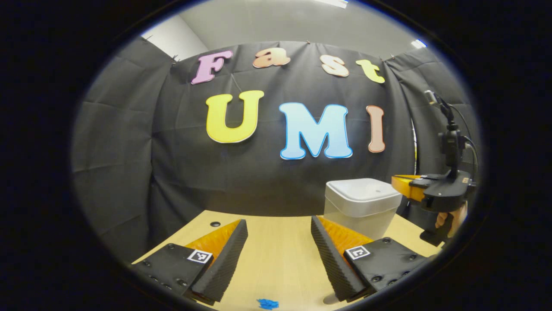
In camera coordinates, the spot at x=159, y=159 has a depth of seventy-three centimetres.
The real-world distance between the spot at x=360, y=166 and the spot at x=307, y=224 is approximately fifty centimetres.
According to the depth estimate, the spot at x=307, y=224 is sixty-five centimetres from the camera.
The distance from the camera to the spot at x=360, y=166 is seventy-two centimetres.
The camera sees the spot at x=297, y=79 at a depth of seventy-one centimetres.
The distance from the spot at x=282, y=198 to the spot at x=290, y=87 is seventy-four centimetres.
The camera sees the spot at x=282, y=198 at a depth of seventy-four centimetres.
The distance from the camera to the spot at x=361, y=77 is seventy centimetres.
